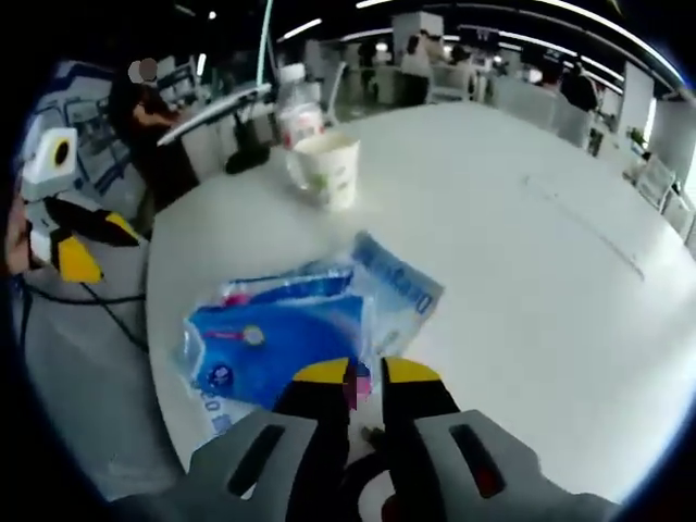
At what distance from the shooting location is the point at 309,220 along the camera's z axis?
0.267m

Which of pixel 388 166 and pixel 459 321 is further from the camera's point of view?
pixel 388 166

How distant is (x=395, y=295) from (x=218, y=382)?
15.3cm

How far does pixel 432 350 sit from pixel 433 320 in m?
0.026

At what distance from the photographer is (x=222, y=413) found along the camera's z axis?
11.6cm

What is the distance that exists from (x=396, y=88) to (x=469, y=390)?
4.063 meters

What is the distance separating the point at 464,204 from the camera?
266 mm

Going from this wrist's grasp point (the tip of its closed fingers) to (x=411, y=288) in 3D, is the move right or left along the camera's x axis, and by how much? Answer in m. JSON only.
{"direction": "right", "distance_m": 0.027}

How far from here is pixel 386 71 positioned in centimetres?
290.7

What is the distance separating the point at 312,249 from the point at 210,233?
0.168 meters

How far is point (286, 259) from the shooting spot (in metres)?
0.229

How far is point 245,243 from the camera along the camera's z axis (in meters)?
0.253

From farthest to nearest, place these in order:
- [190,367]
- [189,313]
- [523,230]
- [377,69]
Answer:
[377,69] > [523,230] > [189,313] > [190,367]

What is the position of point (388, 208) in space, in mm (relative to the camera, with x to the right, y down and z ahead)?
(35, -55, 270)

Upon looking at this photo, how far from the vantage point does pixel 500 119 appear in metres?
0.585

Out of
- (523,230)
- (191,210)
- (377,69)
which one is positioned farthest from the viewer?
(377,69)

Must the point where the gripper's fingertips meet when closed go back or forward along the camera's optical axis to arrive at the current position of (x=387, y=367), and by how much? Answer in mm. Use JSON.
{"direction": "back", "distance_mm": 34}

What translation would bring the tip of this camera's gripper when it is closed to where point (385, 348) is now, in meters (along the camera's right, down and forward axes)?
(0.007, 0.010, 0.022)

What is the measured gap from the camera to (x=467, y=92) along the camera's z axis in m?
1.895

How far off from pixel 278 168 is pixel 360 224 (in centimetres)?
23.1

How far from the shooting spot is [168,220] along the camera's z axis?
0.324 meters

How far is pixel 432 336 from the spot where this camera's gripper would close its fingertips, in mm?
57

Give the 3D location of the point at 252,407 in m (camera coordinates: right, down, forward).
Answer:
(-0.076, 0.109, 0.125)

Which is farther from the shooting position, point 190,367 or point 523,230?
point 523,230

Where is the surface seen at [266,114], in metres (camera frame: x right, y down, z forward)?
(-0.769, -1.167, 1.556)

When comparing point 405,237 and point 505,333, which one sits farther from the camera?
point 405,237

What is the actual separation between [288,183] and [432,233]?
229 mm
